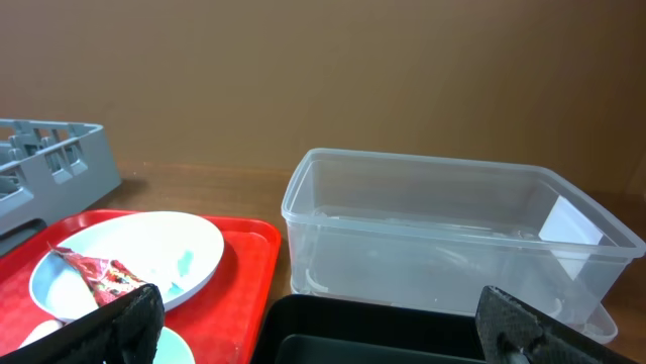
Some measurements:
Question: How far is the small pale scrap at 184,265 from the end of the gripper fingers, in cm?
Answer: 32.0 centimetres.

